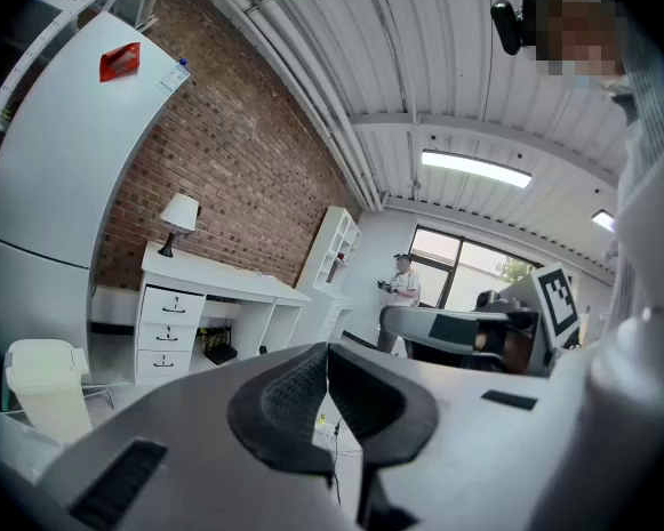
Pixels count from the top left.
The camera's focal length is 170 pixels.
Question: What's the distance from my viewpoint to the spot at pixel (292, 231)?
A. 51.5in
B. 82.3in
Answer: B. 82.3in

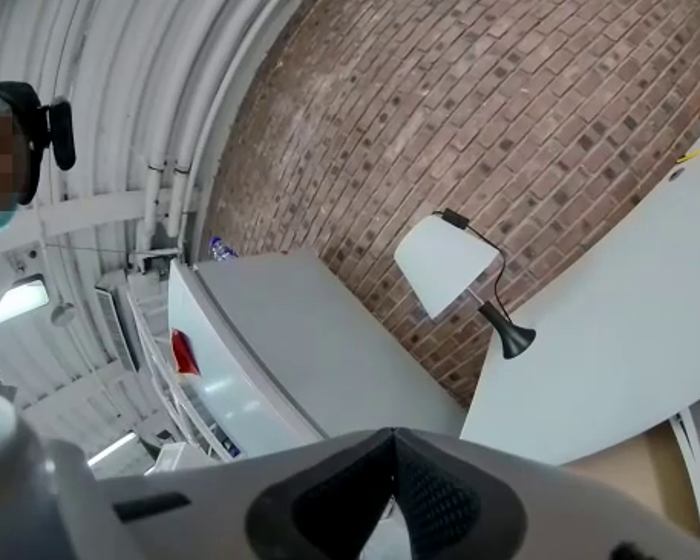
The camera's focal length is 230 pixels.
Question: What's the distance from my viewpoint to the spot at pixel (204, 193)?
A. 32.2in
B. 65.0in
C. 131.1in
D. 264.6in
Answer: B. 65.0in

